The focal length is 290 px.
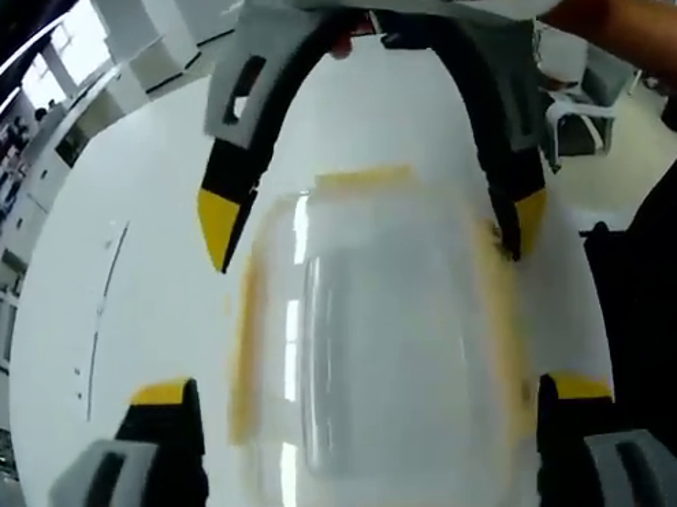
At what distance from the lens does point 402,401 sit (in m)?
0.184

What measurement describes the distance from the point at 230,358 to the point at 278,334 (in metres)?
0.051

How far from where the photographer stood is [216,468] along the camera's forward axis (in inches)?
7.16

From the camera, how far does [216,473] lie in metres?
0.179

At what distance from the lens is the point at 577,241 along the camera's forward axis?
0.659ft

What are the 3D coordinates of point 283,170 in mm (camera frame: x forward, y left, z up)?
(317, 64, 95)

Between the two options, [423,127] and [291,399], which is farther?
[423,127]

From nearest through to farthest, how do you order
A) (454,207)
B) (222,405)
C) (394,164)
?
(222,405), (454,207), (394,164)

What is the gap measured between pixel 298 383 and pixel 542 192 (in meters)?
0.207

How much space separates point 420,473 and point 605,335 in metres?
0.189

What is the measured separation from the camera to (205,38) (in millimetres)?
3328

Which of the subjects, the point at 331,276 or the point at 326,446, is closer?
the point at 326,446

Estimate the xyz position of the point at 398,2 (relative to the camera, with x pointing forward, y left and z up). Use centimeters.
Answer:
(6.0, -1.5, 7.5)

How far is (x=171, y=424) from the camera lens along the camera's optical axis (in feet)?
0.221

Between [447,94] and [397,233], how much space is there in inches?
9.25

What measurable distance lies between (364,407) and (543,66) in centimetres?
93.1

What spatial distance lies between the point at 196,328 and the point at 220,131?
0.213 meters

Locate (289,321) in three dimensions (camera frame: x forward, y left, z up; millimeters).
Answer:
(232, 41, -56)

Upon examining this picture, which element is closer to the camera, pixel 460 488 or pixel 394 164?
pixel 460 488

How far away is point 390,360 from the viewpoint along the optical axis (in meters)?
0.200

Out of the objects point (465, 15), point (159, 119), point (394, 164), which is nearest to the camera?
point (465, 15)

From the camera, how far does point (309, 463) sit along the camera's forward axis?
0.174 metres

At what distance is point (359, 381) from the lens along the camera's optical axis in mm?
198
